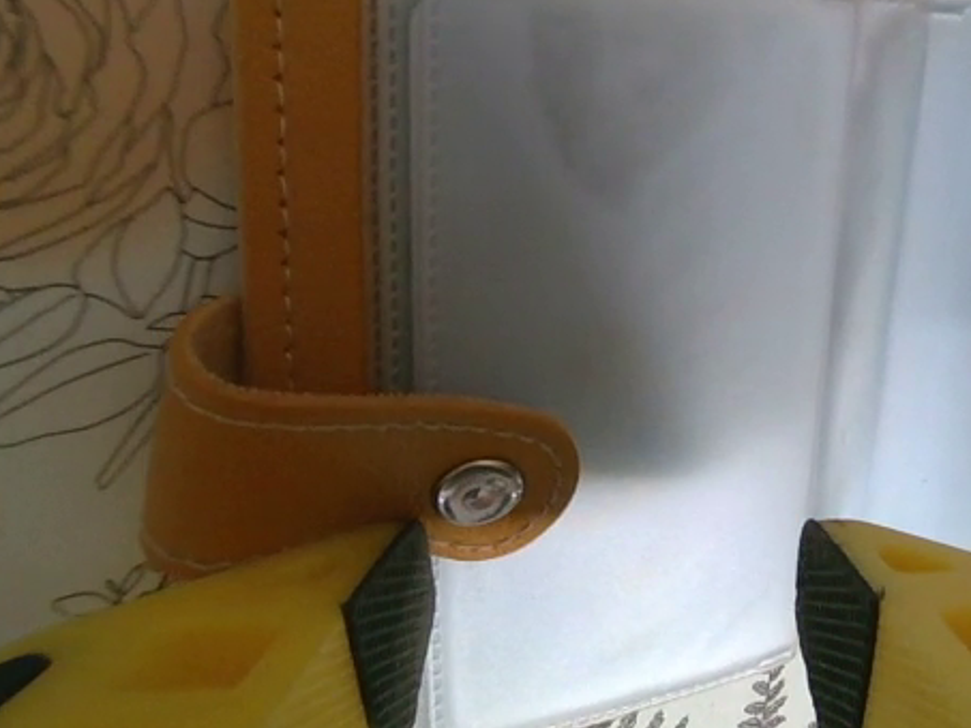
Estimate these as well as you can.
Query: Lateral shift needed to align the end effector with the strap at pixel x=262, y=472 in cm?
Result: 3.2 to the left
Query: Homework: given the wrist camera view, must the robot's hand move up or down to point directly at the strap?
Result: up
